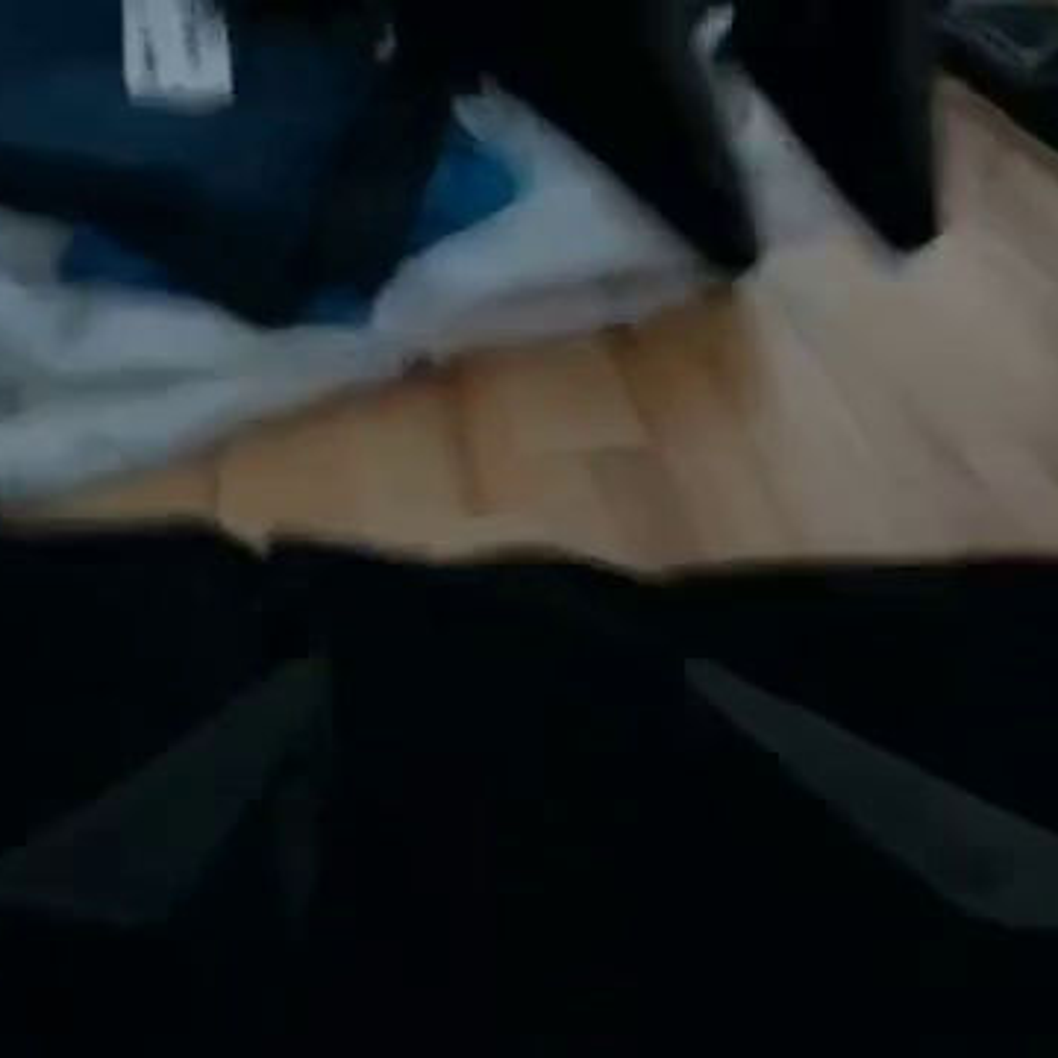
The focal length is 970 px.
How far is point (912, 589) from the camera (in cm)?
25.3
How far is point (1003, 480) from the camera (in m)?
0.285
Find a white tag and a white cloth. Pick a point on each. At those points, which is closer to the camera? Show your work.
White tag: pixel (163, 48), depth ~ 31.5 cm
White cloth: pixel (13, 383), depth ~ 27.6 cm
Compare the depths: 27.6 < 31.5
Closer: white cloth
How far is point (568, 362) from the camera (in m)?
0.327
